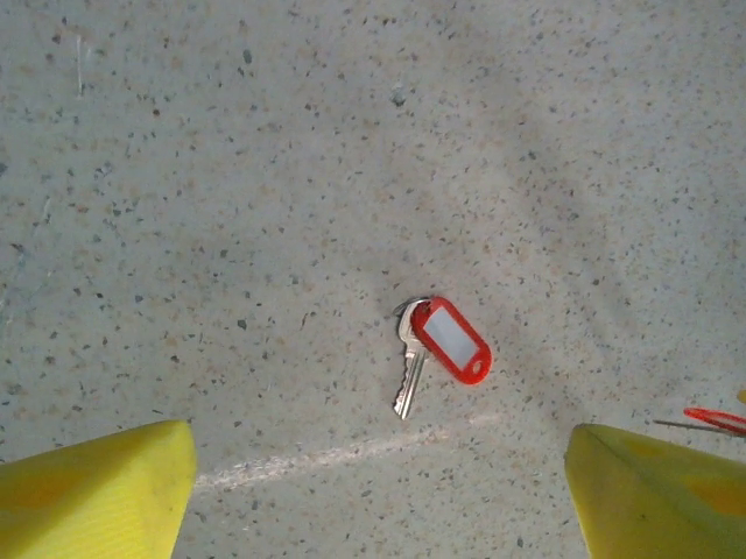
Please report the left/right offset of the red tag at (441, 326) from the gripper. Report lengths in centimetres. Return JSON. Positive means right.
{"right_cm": 2.8}
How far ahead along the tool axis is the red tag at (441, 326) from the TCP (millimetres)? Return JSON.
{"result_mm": 106}
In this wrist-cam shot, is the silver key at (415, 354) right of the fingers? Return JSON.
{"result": true}
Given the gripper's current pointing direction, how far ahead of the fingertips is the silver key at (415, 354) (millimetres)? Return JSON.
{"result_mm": 99}
